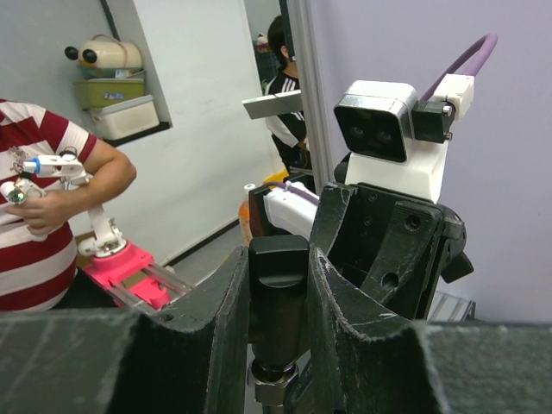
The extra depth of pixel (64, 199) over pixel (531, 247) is 253mm.
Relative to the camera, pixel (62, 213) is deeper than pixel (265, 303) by 661mm.
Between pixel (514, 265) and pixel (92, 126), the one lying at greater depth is pixel (92, 126).
